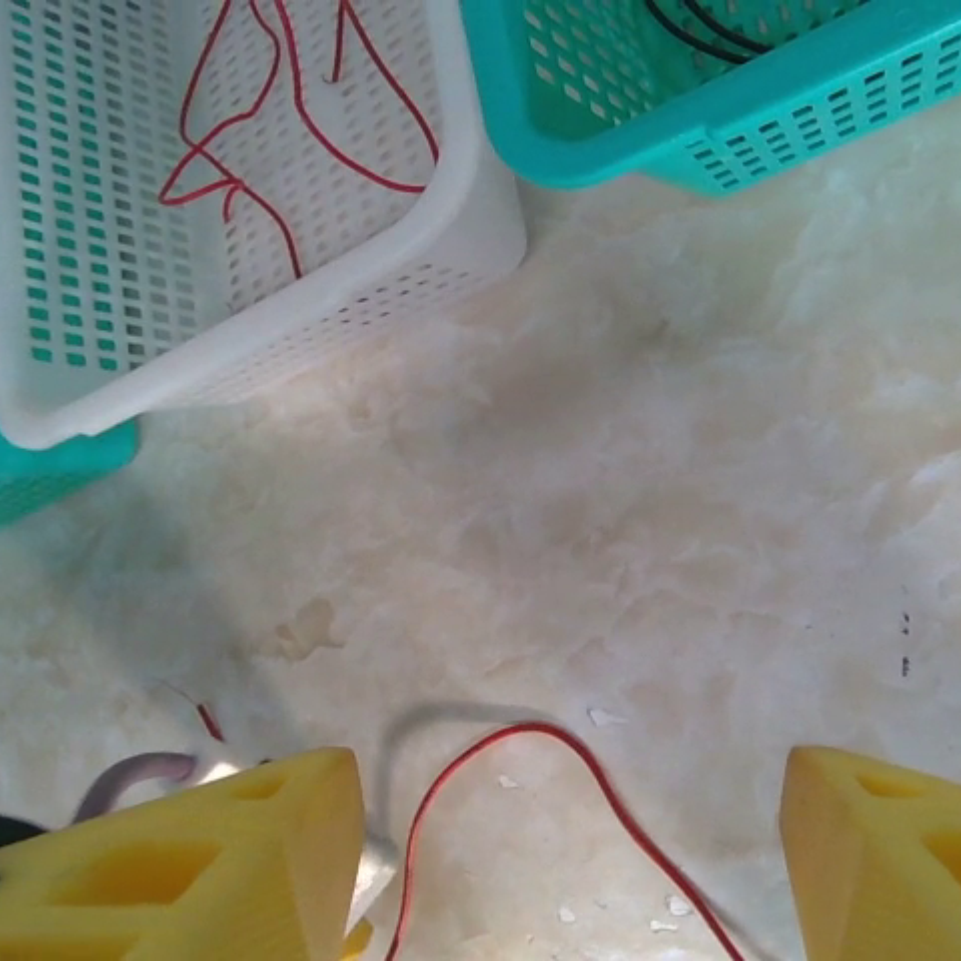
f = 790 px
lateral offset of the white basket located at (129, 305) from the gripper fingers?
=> Left by 223 mm.
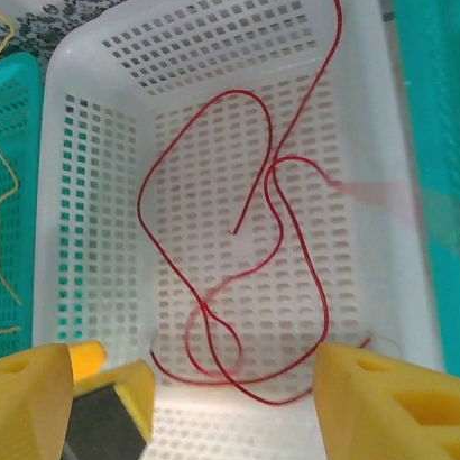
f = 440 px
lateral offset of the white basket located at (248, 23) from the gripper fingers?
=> Right by 47 mm.
